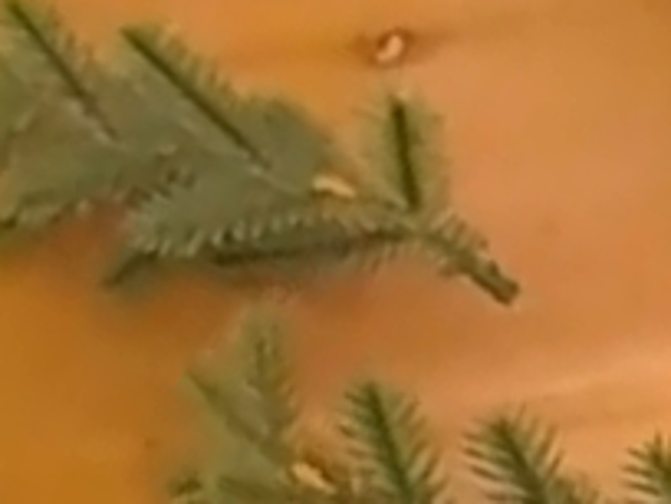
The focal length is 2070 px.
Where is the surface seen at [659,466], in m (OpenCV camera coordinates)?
(0.049, 0.032, 0.310)

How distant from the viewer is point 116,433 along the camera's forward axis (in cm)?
37.0

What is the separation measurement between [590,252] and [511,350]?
1.06 inches

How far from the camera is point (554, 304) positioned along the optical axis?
0.36 meters

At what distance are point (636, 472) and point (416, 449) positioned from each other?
1.32 inches

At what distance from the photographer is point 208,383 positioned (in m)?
0.33

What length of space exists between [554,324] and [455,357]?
1.9cm

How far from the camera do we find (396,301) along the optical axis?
34.9 centimetres

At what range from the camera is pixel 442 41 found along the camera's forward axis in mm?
392

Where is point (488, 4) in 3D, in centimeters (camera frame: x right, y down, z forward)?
(2.9, -4.8, 39.8)

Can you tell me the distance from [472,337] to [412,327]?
10 mm

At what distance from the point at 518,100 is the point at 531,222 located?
27 millimetres

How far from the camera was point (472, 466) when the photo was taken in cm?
31.3

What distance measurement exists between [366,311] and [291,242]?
0.77 inches

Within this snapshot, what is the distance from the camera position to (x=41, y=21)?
1.191 ft

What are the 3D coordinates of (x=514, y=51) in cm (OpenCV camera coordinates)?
(3.4, -3.8, 39.2)

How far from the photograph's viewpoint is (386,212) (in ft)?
1.13

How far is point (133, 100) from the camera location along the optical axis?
0.36 meters
